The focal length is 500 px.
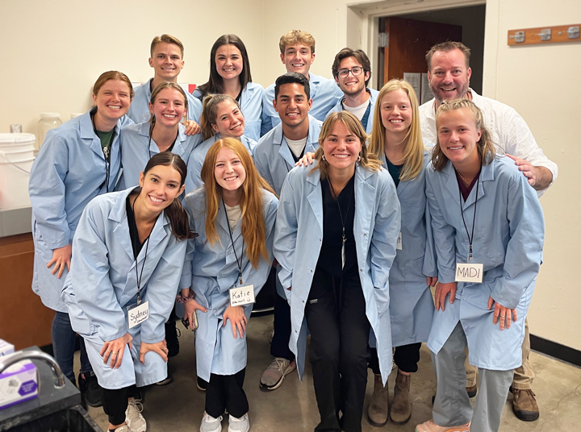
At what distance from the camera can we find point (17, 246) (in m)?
2.84

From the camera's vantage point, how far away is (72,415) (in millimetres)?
1268

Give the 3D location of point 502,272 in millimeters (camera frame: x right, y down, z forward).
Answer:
(890, 236, 2115)

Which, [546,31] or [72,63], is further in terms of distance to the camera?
[72,63]

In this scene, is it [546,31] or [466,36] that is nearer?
[546,31]

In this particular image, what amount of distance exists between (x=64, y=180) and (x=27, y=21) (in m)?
1.36

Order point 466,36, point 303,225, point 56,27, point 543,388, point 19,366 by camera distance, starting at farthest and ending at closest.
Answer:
point 466,36 > point 56,27 > point 543,388 > point 303,225 > point 19,366

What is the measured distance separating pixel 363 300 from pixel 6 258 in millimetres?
1985

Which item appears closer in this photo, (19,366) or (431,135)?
(19,366)

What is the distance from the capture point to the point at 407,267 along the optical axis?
236 cm

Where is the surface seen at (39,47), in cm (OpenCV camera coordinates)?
(-161, -108, 323)

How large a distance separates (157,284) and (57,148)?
823 millimetres

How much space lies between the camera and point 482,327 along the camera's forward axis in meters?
2.11

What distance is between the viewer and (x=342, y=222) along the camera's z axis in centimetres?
225

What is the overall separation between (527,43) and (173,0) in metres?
2.59

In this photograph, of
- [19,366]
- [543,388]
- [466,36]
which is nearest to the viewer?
[19,366]

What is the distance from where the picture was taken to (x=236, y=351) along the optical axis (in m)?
2.36

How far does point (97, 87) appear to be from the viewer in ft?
8.15

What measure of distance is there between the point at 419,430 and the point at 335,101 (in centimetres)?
197

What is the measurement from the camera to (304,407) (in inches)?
103

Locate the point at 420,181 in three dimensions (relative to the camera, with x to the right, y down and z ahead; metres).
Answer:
(0.58, -0.15, 2.27)

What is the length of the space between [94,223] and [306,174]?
3.07ft

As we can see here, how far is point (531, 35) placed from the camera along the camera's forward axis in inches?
111
